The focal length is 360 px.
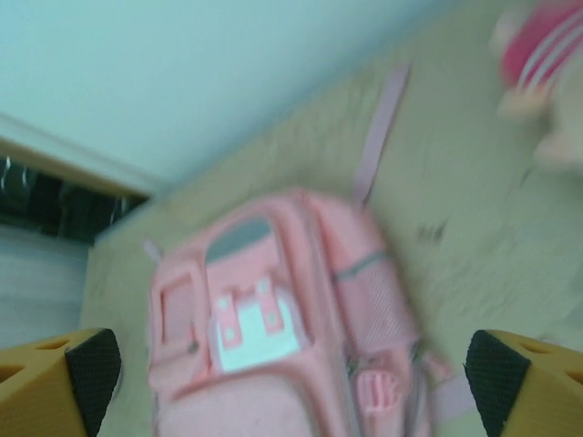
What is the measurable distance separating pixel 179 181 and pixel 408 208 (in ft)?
1.708

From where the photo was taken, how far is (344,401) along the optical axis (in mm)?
304

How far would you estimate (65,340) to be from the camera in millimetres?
83

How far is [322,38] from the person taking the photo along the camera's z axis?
1.563ft

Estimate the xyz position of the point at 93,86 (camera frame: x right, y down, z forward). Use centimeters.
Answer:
(-28.8, -18.8, 50.8)

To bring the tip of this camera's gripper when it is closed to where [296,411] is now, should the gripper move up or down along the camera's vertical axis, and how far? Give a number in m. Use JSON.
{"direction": "down", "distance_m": 0.129}

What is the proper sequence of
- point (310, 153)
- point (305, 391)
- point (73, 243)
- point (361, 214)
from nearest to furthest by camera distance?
1. point (305, 391)
2. point (361, 214)
3. point (310, 153)
4. point (73, 243)

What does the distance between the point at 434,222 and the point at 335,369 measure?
179 mm

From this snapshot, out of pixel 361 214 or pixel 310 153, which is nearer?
pixel 361 214

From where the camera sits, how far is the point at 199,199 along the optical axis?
2.120 ft

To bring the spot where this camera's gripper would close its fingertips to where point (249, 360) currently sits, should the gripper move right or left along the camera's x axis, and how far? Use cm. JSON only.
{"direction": "left", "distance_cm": 4.4}

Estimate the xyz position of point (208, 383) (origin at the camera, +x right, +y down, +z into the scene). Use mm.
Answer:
(-91, 179, 380)

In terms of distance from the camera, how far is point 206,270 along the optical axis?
44.5cm

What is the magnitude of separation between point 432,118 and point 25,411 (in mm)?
426

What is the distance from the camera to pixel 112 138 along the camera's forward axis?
0.614 meters

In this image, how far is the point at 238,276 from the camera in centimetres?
39.9

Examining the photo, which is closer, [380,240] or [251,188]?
[380,240]

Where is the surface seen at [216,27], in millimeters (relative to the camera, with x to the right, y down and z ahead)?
(-97, -240, 446)

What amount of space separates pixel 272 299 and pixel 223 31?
0.341 metres

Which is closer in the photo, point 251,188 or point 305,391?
point 305,391

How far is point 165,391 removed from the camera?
0.423 metres

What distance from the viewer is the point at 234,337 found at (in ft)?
1.218

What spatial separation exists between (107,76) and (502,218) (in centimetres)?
52.3

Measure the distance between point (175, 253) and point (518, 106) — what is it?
447 millimetres

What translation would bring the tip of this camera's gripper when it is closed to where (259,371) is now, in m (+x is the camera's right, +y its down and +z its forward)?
(-0.034, 0.113, 0.248)

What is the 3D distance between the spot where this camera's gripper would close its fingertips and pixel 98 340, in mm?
49

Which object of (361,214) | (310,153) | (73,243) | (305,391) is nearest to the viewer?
(305,391)
